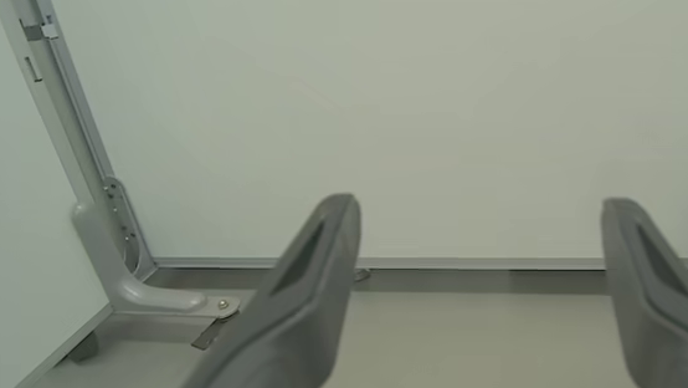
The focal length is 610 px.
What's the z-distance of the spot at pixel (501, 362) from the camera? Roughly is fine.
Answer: 82 cm
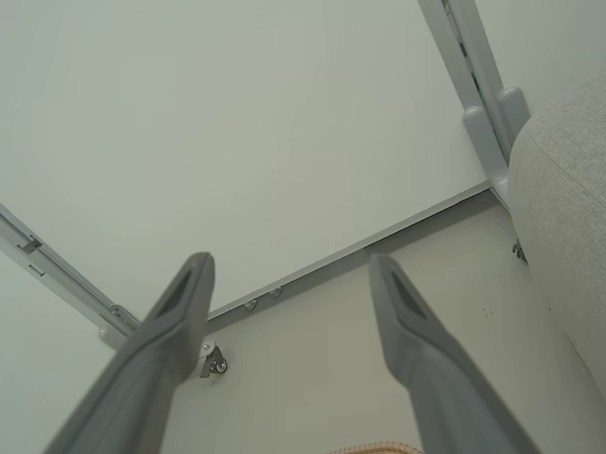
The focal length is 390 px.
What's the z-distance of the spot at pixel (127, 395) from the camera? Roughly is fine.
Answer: 7 cm
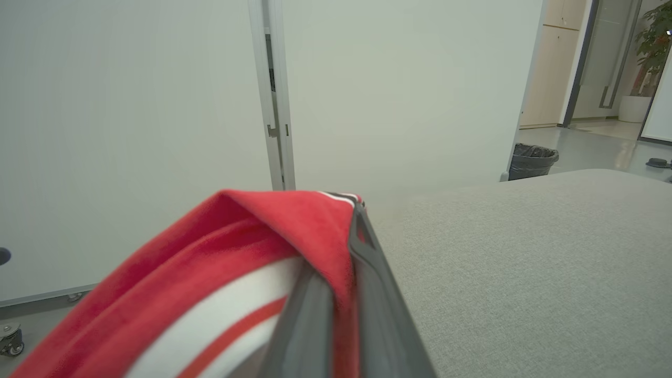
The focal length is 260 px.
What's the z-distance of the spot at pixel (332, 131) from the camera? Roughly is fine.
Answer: 82 cm
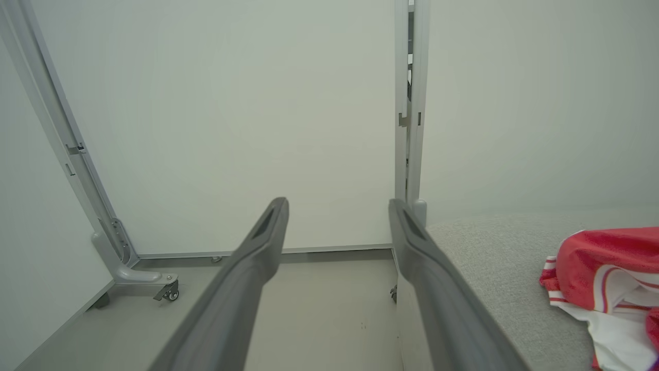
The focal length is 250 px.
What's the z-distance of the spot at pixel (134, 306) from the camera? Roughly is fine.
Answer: 80 cm
